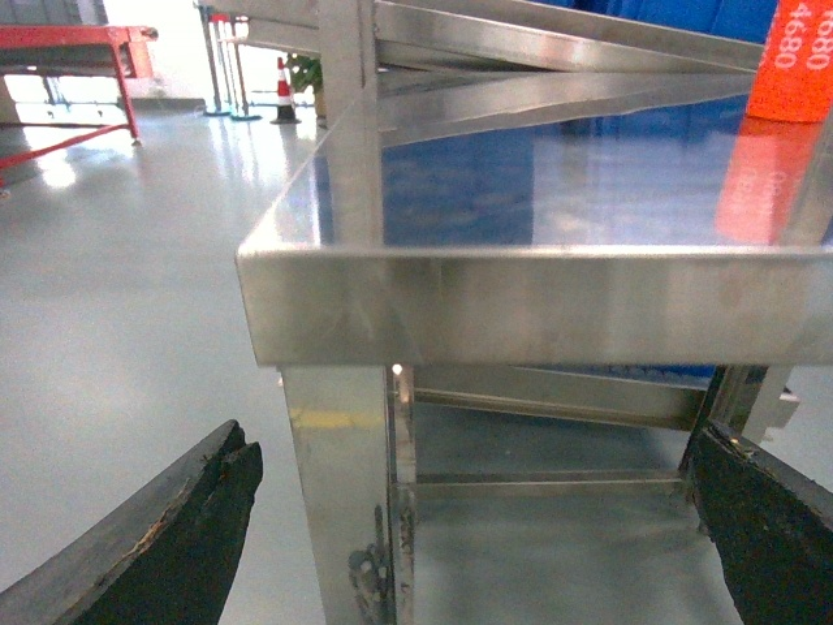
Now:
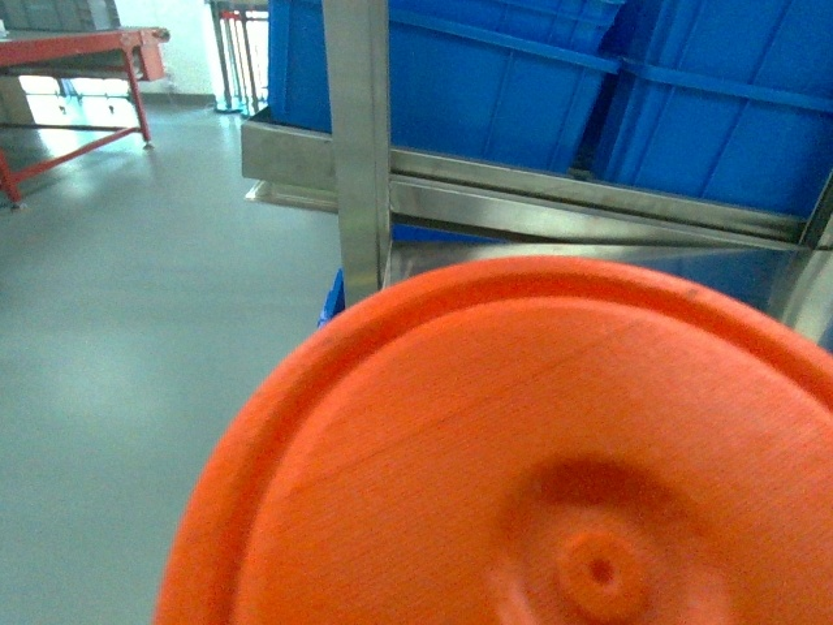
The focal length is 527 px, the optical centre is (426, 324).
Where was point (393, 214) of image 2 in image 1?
[378, 46]
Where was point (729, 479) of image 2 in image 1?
out of view
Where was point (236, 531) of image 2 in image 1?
out of view
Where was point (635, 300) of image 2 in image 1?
moved
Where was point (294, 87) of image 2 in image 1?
out of view
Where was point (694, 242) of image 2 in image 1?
[704, 74]
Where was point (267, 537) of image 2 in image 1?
out of view
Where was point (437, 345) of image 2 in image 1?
out of view
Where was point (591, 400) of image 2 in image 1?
out of view
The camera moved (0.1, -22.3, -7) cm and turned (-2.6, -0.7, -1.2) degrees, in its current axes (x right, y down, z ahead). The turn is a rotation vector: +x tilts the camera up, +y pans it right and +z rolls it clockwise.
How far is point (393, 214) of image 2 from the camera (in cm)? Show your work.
Match in image 1: (378, 46)
Lens distortion: small
Corrected for the turn = (378, 46) rotated by (2.6, 0.7, 1.2) degrees = (390, 14)
Parallax in y = 14 - 214 = -200 px
Pixels from centre = 14 - 324 = -310 px
Depth = (focal length * move down - pixels from centre * move ahead) / parallax = (527 * (-22.3) - (-310) * (-7)) / (-200) = (-11752.1 - 2170) / (-200) = -13922.1 / (-200) = 69.6 cm
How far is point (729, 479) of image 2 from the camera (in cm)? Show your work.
Match in image 1: out of view, so can't triangulate
Depth ≈ 7.9 cm
